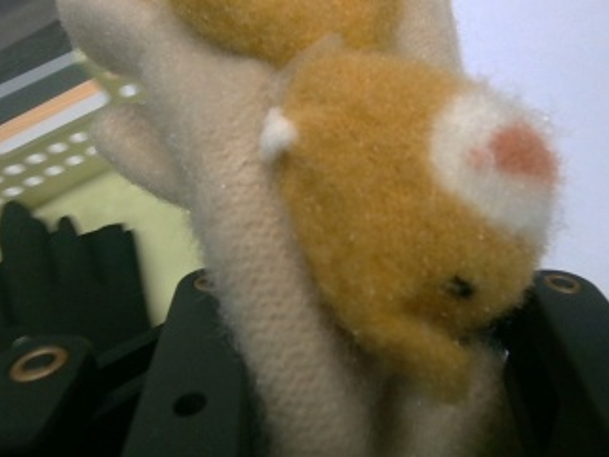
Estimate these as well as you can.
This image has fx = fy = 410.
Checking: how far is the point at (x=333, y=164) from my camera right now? 6 centimetres
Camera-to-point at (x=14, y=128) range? 33 centimetres
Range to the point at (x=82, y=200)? 30 centimetres
